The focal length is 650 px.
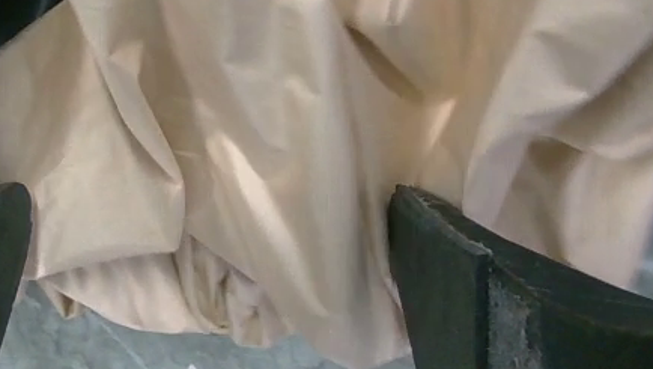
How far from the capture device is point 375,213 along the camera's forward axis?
0.143m

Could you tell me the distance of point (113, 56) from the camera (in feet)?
0.404

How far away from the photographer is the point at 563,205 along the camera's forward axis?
182 mm

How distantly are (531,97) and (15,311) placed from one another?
0.216 m

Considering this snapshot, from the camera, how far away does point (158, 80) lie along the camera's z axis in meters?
0.133

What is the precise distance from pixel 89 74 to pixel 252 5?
0.156 ft

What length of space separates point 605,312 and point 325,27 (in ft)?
0.213

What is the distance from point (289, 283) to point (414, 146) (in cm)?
4.1

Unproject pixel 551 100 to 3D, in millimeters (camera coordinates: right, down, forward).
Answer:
(42, -16, 130)

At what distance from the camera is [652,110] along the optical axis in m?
0.150

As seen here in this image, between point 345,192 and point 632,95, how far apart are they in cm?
6.7

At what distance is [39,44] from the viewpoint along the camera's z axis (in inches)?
5.18

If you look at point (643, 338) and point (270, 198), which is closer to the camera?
point (643, 338)

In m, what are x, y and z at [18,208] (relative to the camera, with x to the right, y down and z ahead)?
(-0.070, 0.006, 0.142)

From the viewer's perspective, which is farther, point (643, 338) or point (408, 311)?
point (408, 311)

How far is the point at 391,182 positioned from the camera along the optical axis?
0.485ft

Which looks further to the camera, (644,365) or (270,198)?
(270,198)

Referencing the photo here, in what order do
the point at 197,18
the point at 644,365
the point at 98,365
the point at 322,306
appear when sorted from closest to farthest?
the point at 644,365
the point at 197,18
the point at 322,306
the point at 98,365

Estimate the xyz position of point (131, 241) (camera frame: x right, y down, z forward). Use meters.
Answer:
(-0.045, 0.013, 0.148)

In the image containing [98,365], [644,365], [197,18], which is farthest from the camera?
[98,365]

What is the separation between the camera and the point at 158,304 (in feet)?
0.571

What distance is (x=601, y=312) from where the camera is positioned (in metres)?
0.081

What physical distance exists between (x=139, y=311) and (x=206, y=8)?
9.3cm
